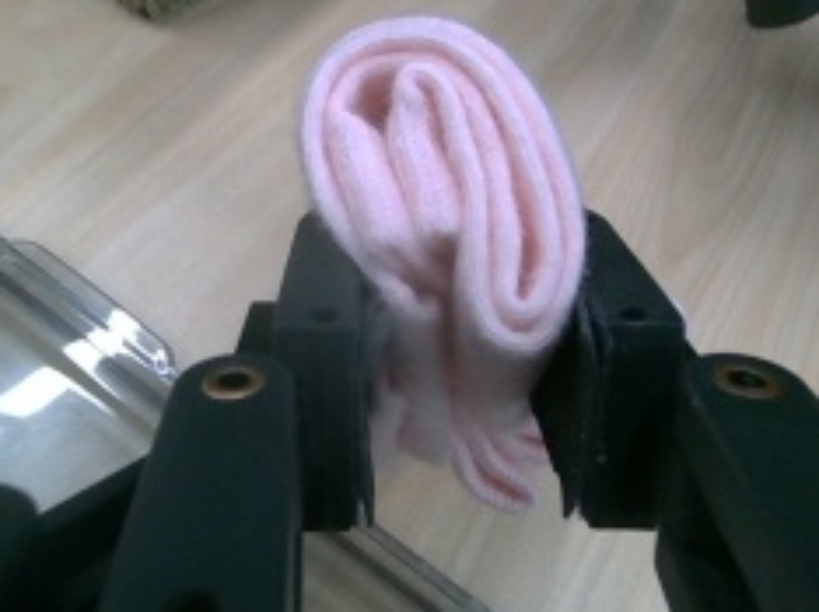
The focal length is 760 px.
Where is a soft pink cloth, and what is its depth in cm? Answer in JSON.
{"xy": [449, 208], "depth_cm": 8.6}
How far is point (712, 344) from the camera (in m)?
0.218
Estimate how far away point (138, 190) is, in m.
0.184
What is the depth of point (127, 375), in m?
0.158
